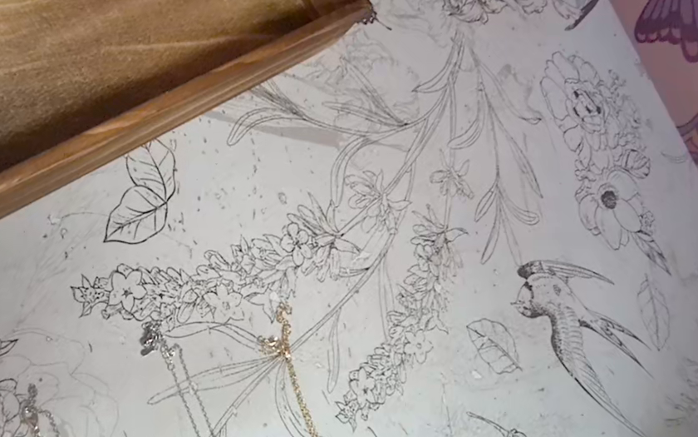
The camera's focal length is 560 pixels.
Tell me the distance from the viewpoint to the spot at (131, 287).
~0.254 m

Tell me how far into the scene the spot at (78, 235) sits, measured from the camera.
~0.246 m

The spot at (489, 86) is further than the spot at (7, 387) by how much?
~0.303 m

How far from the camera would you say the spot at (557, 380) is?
~0.431 m

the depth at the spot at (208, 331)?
~0.273 m

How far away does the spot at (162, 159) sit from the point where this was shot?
~0.291 m

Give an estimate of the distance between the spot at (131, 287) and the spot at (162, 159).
~0.071 m

